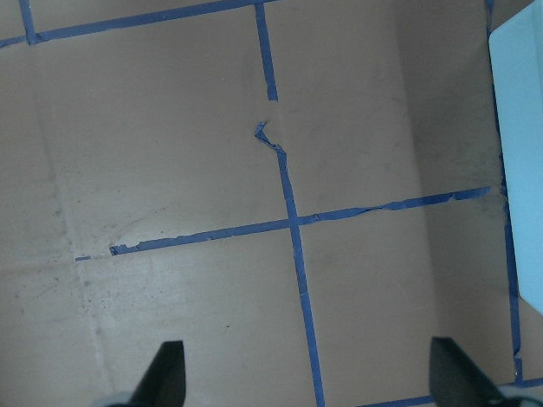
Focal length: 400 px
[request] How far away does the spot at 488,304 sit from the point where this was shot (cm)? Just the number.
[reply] 46.0
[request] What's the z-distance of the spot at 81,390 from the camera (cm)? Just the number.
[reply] 48.6
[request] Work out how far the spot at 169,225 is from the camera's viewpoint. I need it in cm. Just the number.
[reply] 45.3
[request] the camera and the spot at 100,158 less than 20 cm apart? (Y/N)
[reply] N
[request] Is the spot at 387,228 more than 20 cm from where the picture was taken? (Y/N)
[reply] Y
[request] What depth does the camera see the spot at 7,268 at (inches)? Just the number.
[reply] 18.2
